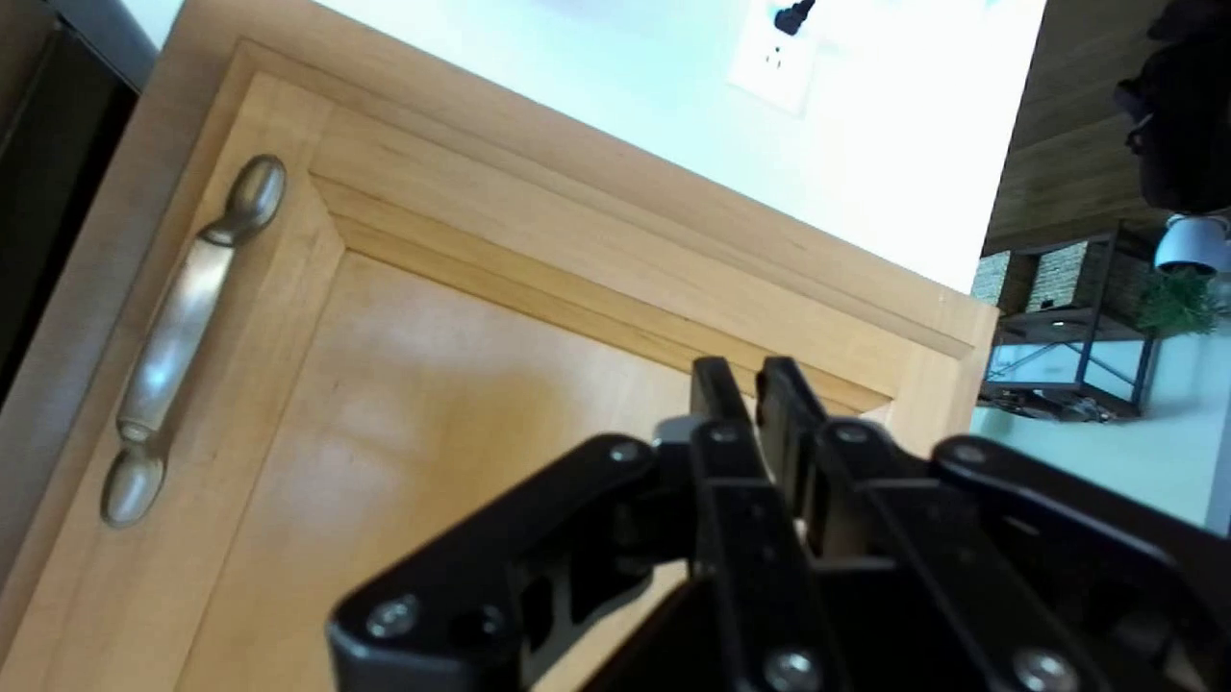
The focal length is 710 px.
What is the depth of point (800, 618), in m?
0.076
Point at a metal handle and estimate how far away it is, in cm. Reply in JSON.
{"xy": [135, 481], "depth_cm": 21.8}
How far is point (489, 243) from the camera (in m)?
0.258
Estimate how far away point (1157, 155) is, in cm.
200.9
